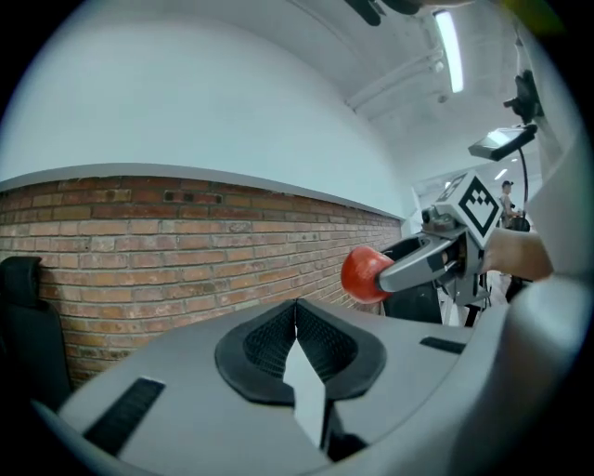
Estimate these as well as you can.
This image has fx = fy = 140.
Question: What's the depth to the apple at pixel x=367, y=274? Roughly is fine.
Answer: Somewhere near 6 inches.

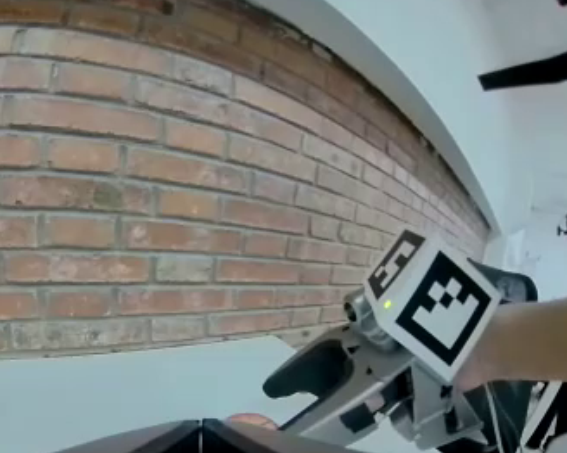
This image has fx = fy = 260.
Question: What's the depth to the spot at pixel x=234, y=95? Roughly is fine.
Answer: Somewhere near 19 inches.

